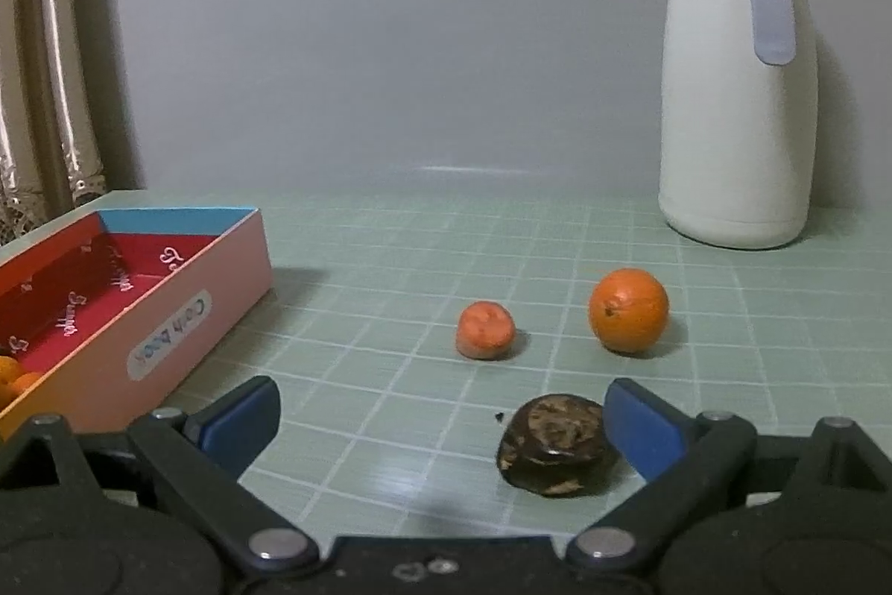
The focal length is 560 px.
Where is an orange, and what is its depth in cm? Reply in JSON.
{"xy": [629, 303], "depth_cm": 25.8}
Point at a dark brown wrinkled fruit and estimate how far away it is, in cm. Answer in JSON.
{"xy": [554, 451], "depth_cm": 18.5}
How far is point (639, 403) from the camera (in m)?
0.110
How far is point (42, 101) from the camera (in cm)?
65.1
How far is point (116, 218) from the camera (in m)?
0.390
